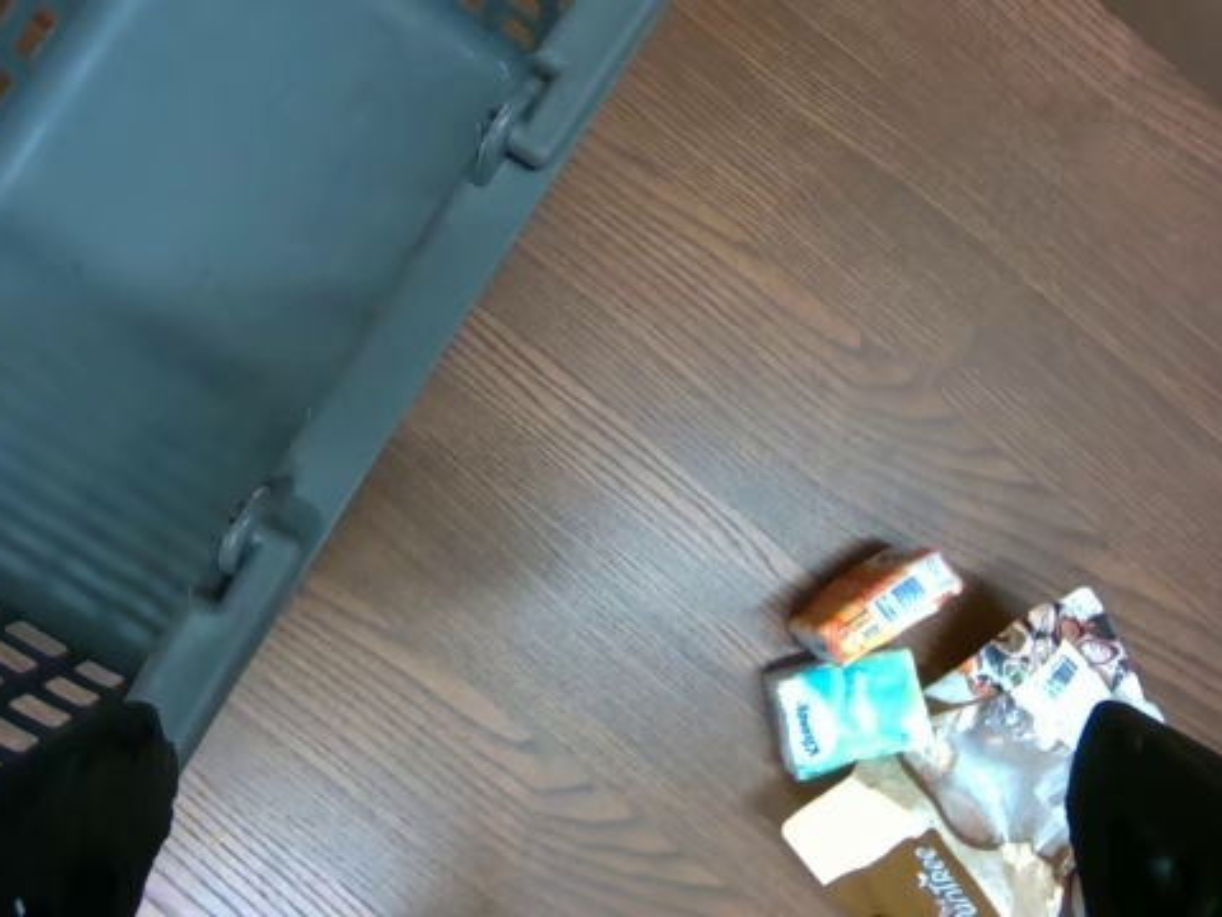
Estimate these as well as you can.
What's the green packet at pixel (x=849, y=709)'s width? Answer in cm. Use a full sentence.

The breadth of the green packet at pixel (x=849, y=709) is about 4.8cm.

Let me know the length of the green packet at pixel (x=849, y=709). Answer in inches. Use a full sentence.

In the real world, the longest dimension of the green packet at pixel (x=849, y=709) is about 3.0in.

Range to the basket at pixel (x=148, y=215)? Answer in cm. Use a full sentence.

Measured from the camera, the basket at pixel (x=148, y=215) is 40.7cm away.

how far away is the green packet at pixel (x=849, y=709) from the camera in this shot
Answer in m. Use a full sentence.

Seen from the camera, the green packet at pixel (x=849, y=709) lies at a depth of 0.425m.

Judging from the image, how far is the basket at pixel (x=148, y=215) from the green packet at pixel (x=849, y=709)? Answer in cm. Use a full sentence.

The distance from the basket at pixel (x=148, y=215) to the green packet at pixel (x=849, y=709) is 43.2cm.

